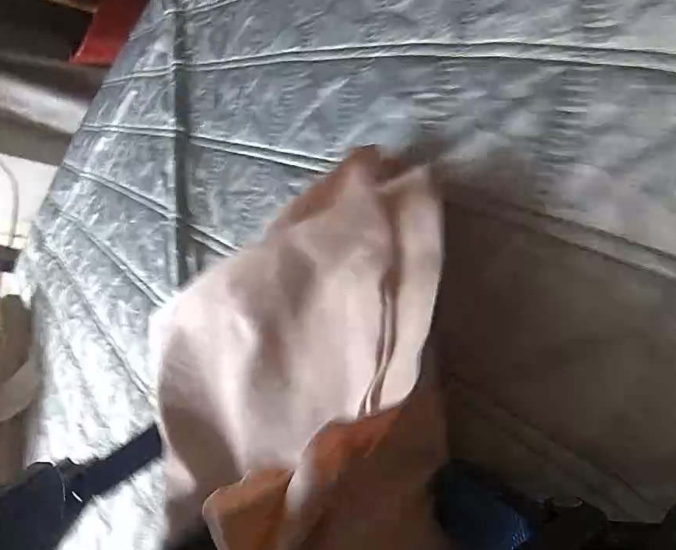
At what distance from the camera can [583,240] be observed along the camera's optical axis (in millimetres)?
135

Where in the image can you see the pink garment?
(301, 340)

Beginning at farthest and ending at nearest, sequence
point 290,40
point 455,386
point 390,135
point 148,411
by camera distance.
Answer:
point 148,411 > point 290,40 > point 390,135 > point 455,386

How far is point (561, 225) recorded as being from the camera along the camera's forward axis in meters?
0.141

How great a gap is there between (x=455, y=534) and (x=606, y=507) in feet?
0.116

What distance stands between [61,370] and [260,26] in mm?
359

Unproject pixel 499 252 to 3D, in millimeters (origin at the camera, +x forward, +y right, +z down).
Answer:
(155, 44, -7)

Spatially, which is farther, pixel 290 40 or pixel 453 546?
pixel 290 40

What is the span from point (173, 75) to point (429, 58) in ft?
0.842

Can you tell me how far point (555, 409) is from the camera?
0.428 feet

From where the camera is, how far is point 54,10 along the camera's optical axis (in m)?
1.216

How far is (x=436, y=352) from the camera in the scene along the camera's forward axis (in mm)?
159

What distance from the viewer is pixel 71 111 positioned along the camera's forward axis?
120.7 centimetres

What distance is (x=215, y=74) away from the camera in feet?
1.099

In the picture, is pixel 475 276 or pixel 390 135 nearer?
pixel 475 276

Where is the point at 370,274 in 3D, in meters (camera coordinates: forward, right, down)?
(0.138, 0.008, 0.000)

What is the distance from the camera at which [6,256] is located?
49.81 inches

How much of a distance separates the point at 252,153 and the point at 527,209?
0.161 metres
